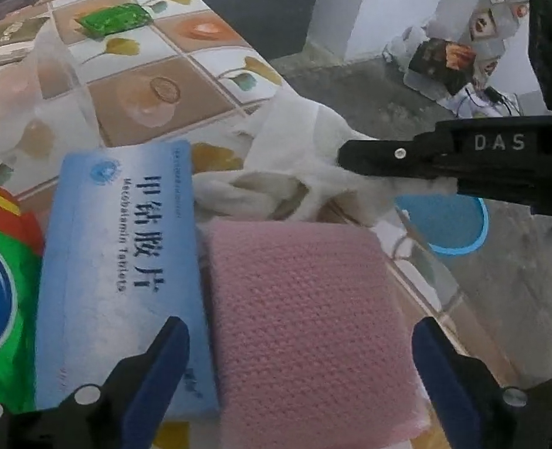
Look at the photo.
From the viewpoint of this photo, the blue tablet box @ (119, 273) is 13.6 cm away.
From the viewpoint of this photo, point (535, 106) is 118.5 cm away.
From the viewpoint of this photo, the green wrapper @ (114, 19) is 29.5 cm away.
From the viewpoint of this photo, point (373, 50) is 136.2 cm away.
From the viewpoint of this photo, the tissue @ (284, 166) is 19.1 cm away.
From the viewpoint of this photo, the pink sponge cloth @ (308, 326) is 13.7 cm away.
